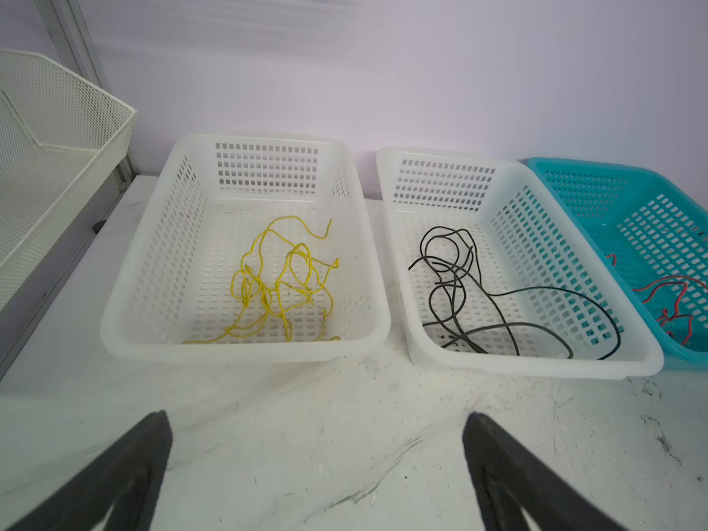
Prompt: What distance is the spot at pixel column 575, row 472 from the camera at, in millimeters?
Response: 356 millimeters

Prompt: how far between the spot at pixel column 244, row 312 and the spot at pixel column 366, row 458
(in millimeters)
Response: 212 millimeters

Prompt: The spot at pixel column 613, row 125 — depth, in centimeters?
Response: 54.6 centimeters

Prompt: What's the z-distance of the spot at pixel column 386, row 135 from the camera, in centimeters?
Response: 52.4 centimeters

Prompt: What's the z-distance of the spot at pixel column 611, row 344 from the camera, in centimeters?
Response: 37.3 centimeters

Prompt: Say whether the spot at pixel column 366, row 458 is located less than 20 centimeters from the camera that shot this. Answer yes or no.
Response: No

